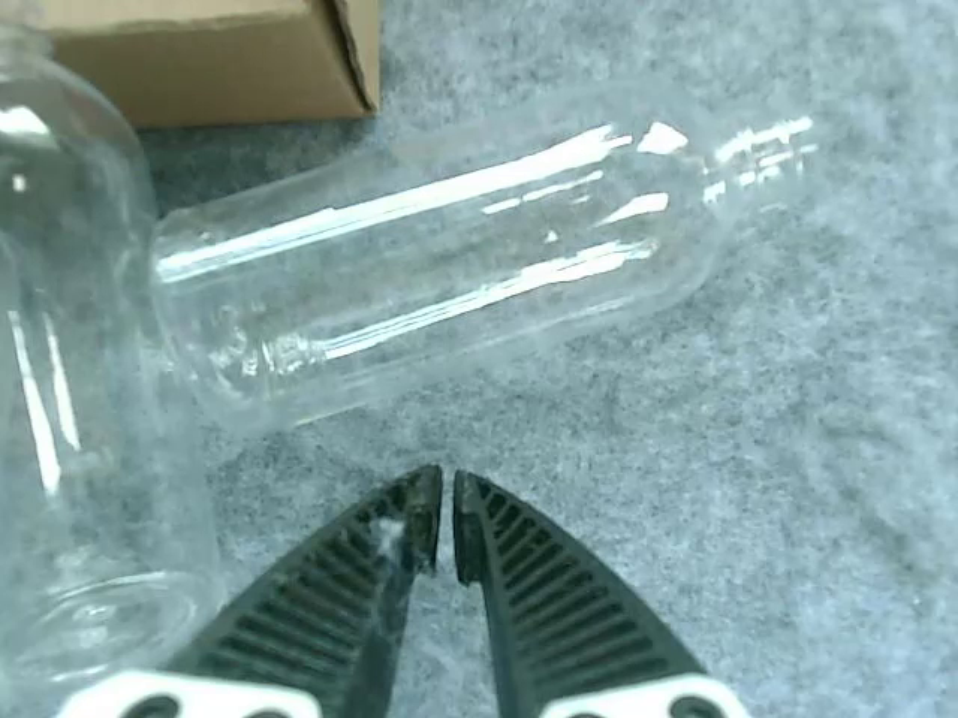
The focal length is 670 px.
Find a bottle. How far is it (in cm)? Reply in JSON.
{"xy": [321, 292], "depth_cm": 14.3}
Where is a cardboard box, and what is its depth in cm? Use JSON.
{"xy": [177, 63], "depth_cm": 11.9}
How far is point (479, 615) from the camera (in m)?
0.132
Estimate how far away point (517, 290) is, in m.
0.141
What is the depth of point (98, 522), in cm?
13.8
